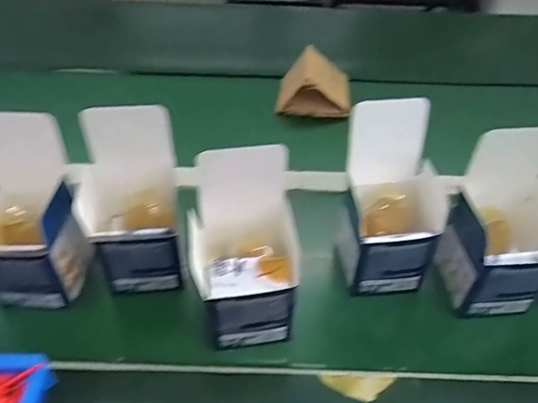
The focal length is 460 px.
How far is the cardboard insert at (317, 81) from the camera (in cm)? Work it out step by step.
Edges: (277, 98), (351, 98)
True size ≈ 11.9 cm
Size in pixels = 351 - 277 = 74 px
Depth = focal length · true size / size in pixels = 460 · 11.9 / 74 = 74.0 cm
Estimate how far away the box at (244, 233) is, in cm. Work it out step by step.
Edges: (231, 147), (250, 346)
True size ≈ 18.9 cm
Size in pixels = √((250 - 231)² + (346 - 147)²) = 200 px
Depth = focal length · true size / size in pixels = 460 · 18.9 / 200 = 43.5 cm
